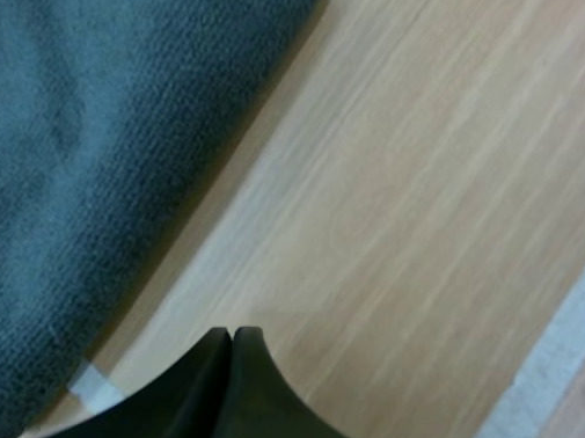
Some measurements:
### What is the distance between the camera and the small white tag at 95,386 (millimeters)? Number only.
149

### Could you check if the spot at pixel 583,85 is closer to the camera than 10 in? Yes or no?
yes

